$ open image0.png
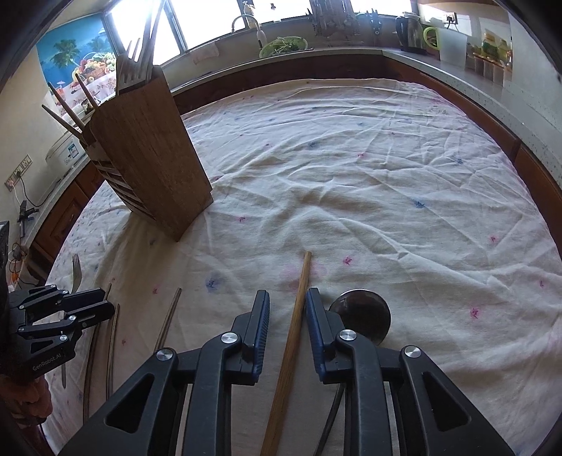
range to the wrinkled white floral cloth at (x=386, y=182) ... 7 in
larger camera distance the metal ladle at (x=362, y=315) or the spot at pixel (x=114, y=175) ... the spot at pixel (x=114, y=175)
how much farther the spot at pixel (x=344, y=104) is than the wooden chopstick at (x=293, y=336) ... 7 in
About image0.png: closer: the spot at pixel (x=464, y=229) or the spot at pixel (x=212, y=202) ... the spot at pixel (x=464, y=229)
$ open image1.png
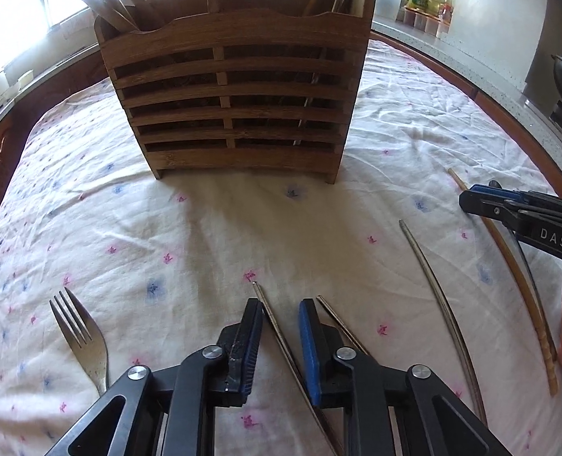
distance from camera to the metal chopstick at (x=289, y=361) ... 4 in
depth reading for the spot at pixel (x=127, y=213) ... 6 in
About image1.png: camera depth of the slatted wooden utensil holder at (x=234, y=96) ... 5 in
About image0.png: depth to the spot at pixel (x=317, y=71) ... 33 in
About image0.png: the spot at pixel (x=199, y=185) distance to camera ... 7 in
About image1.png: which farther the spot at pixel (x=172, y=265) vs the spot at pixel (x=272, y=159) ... the spot at pixel (x=272, y=159)
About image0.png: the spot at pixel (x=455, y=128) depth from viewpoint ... 8 in
